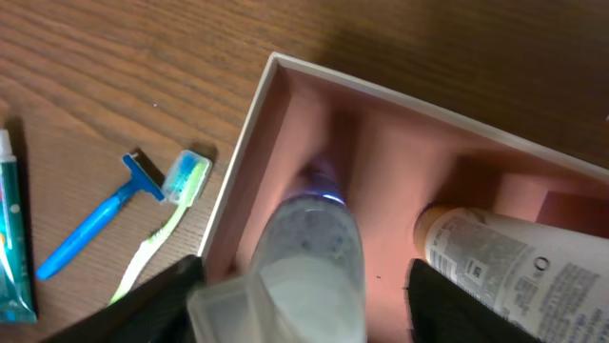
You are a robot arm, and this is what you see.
Is the fingertip distance to the bottle seen at (527, 266) shorter than 5 cm? (yes/no)
No
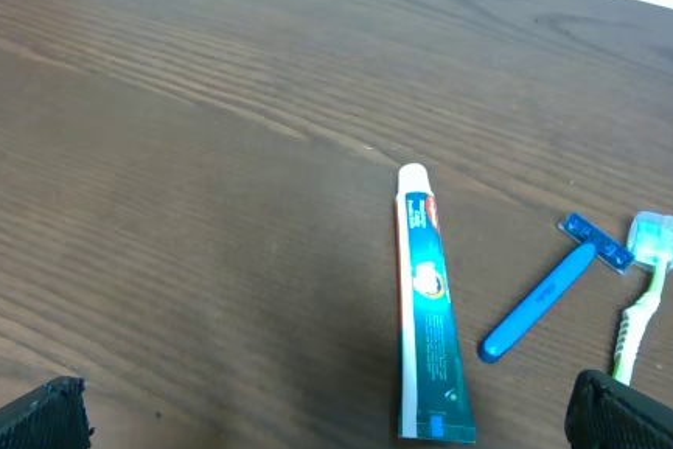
Is the fingertip distance to the toothpaste tube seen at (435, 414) shorter than 30 cm? (yes/no)
Yes
